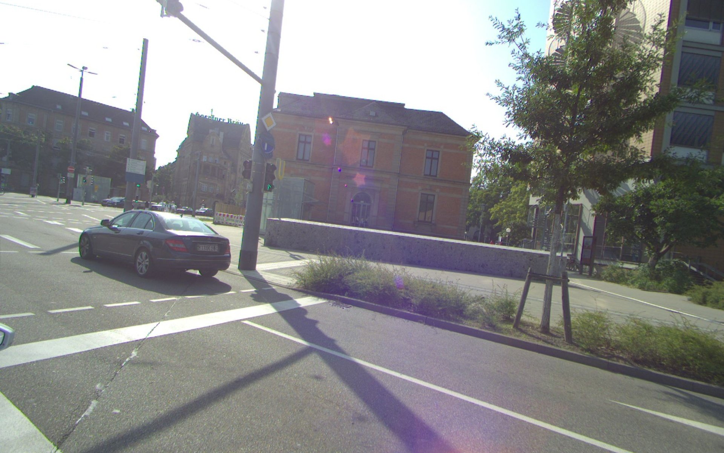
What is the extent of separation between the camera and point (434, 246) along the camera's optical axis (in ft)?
57.6

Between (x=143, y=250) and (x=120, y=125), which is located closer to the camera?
(x=143, y=250)

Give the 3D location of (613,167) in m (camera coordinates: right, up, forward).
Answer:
(3.98, 1.06, 5.94)

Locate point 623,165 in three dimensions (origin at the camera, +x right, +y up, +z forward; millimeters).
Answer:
(4153, 1085, 5943)

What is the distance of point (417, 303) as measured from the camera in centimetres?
764

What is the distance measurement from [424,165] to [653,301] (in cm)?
2309

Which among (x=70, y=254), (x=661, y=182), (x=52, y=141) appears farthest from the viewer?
(x=52, y=141)

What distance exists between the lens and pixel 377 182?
3458 centimetres

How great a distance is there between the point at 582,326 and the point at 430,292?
292 centimetres

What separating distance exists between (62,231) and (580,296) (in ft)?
66.1

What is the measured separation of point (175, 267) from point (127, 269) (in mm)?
2271

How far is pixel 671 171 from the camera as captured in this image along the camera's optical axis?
5.96 m

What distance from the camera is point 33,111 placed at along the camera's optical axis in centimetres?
6856

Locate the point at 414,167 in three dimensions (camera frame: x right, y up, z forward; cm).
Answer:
(485, 636, 3544)

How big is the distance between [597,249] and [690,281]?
31.4 feet

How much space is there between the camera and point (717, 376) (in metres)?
5.44

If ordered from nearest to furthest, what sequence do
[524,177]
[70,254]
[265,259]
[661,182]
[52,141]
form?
[661,182], [524,177], [70,254], [265,259], [52,141]

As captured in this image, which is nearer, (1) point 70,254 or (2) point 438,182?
(1) point 70,254

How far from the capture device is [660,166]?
19.4 feet

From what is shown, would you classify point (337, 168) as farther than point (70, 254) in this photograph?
Yes

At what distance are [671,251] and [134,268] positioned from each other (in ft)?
104

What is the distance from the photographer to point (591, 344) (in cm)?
629

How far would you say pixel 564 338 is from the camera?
6.75 m
